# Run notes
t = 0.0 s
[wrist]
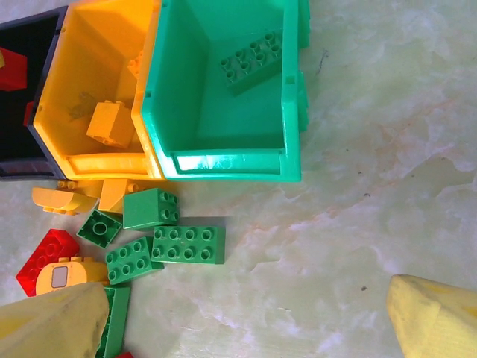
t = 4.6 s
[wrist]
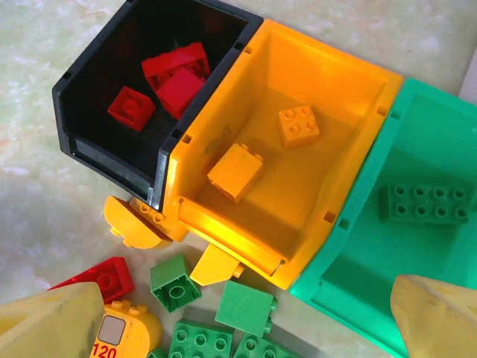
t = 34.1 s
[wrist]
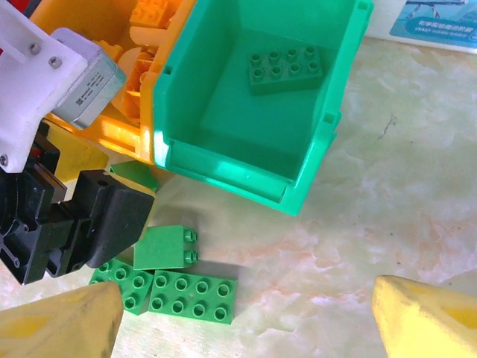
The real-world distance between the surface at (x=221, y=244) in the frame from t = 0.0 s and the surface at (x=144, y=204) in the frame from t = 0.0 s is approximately 0.080 m.
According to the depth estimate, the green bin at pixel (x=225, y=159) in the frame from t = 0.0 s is 0.236 m from the camera.
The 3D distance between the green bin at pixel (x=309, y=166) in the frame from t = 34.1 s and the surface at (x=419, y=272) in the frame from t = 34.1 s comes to 0.129 m.
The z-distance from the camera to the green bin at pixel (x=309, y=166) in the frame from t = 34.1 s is 0.187 m.
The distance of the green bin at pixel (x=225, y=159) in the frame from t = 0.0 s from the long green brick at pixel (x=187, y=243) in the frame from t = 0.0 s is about 0.081 m.
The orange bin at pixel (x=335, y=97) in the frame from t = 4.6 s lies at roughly 0.263 m from the camera.
